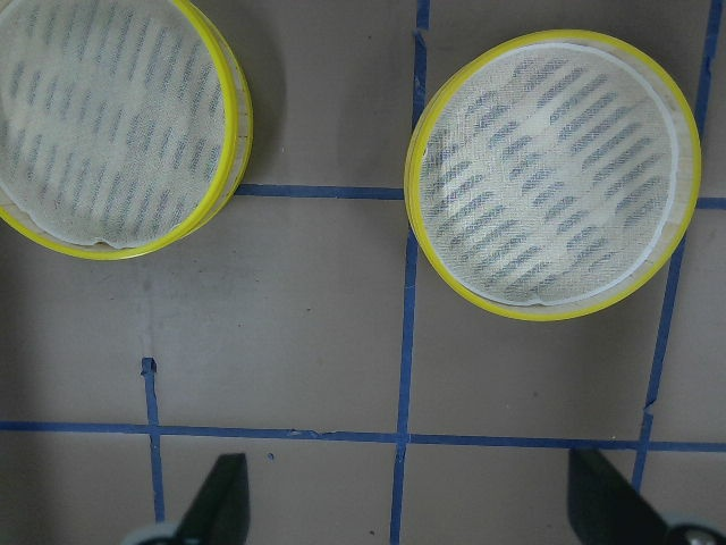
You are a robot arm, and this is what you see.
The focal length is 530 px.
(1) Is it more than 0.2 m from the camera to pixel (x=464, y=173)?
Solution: Yep.
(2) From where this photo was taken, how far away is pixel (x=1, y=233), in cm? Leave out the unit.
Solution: 47.0
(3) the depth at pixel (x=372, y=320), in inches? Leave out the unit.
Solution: 19.2
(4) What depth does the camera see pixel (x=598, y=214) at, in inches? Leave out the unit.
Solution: 17.2
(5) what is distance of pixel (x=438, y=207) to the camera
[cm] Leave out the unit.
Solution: 43.5
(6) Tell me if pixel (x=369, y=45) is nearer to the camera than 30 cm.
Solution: Nope.
